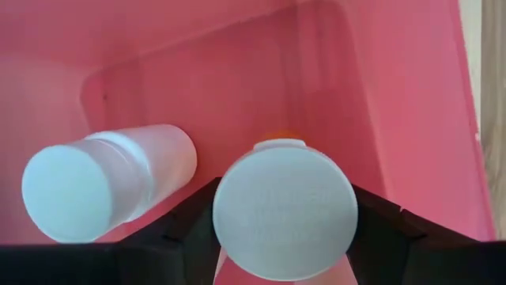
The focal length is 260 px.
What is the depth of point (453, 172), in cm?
13.4
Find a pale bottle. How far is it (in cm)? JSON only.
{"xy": [103, 184], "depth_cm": 8.4}
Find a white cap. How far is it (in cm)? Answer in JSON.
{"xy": [283, 207], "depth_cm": 7.7}
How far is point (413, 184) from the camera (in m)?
0.138
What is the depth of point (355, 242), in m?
0.083
